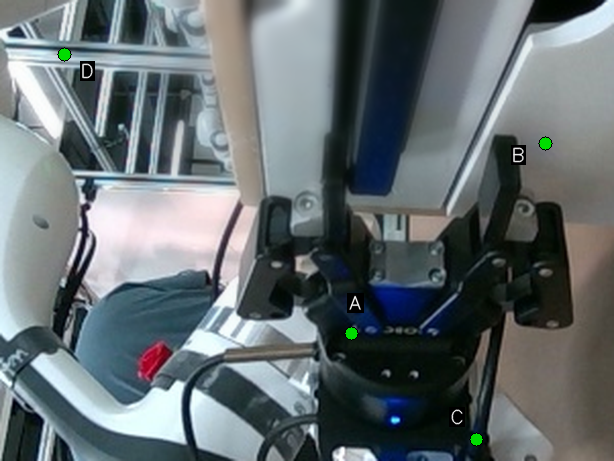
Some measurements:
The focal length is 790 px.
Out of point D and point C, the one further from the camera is point D.
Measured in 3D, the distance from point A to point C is 7.2 centimetres.
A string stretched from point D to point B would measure 143.0 centimetres.
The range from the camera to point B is 29.4 centimetres.
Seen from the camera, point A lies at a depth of 33.2 centimetres.
